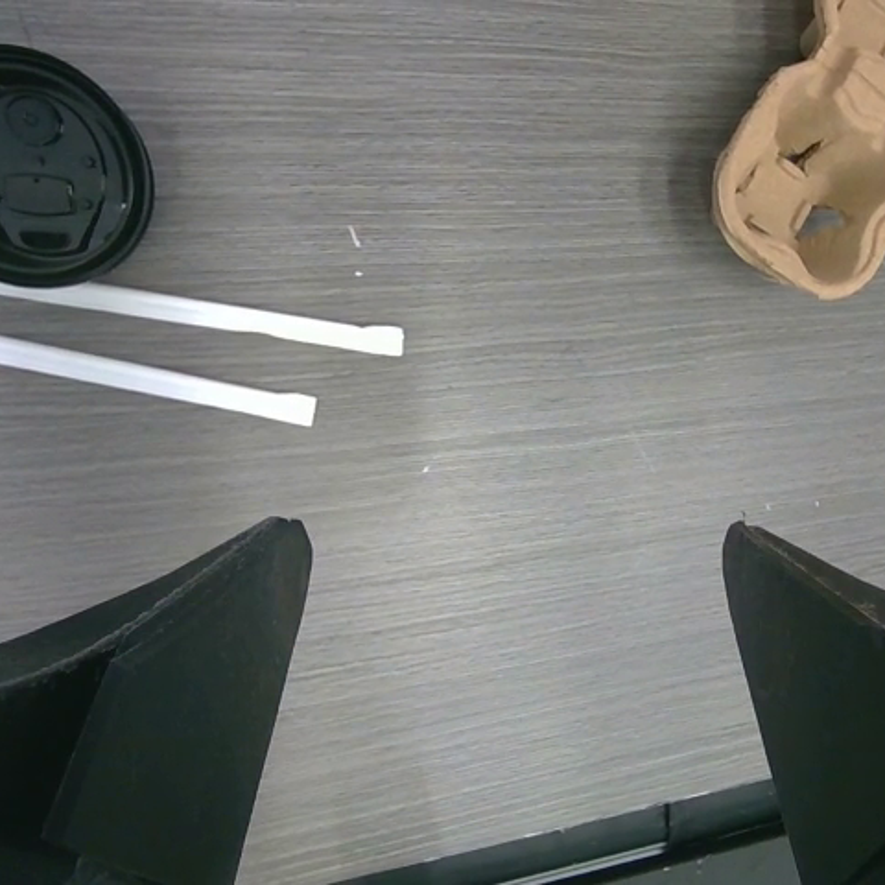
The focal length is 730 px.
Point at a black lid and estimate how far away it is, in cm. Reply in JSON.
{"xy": [43, 161], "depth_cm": 29.7}
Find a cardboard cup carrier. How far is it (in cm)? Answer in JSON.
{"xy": [817, 170], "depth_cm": 40.0}
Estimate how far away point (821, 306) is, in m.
0.42
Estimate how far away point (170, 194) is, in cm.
32.5
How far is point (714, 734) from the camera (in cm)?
43.7
